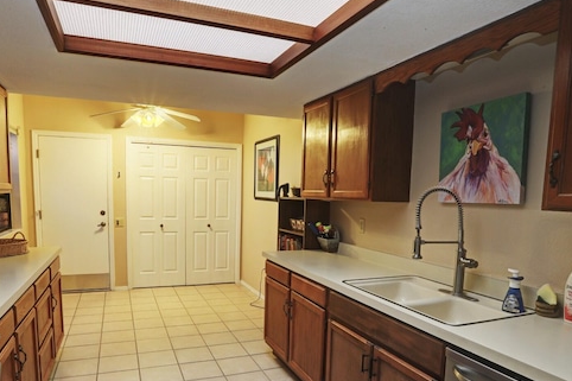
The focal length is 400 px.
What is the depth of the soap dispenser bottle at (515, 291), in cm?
172.1
